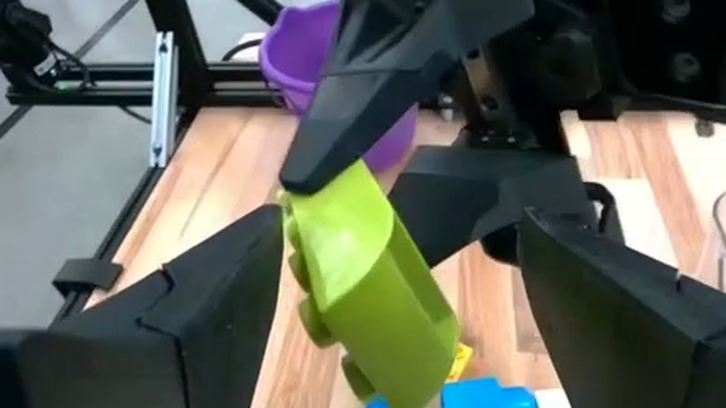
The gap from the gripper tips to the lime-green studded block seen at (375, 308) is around 0.022 m.
